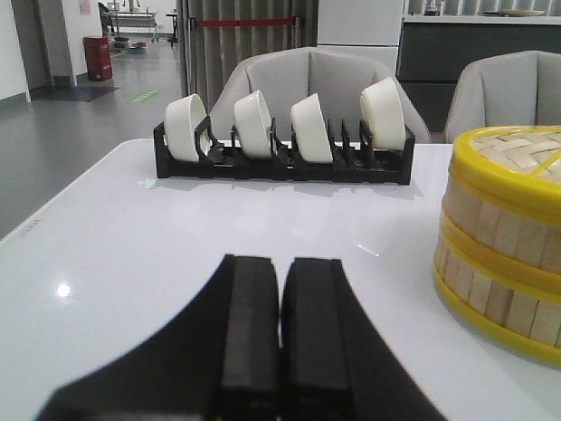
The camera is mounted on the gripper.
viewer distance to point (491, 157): 37.3cm.
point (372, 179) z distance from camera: 70.2cm.
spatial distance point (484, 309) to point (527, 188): 11.4cm.
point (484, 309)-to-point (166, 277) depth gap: 8.0cm.
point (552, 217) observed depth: 31.8cm.
